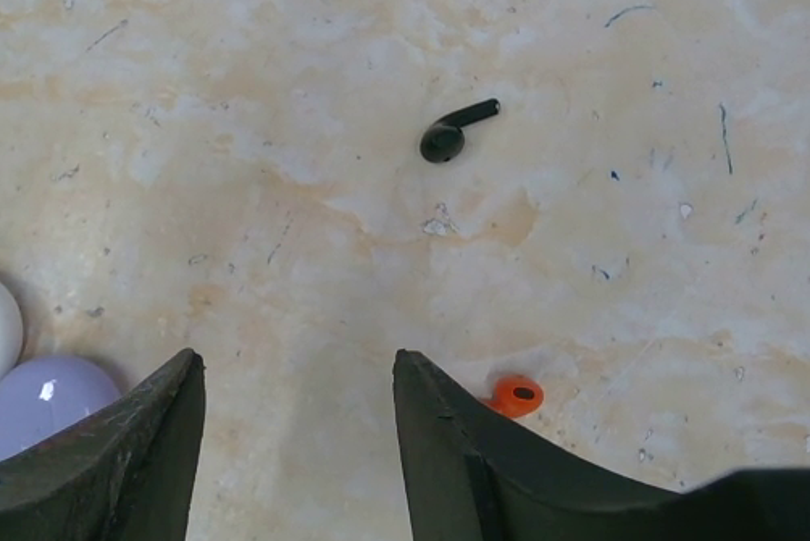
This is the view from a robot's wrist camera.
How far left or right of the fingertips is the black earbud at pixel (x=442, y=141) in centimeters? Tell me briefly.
Maybe 4.5cm to the right.
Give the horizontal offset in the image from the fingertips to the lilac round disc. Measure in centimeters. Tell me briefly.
It's 8.7cm to the left.
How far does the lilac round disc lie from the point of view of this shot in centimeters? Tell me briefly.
Maybe 21.2cm.
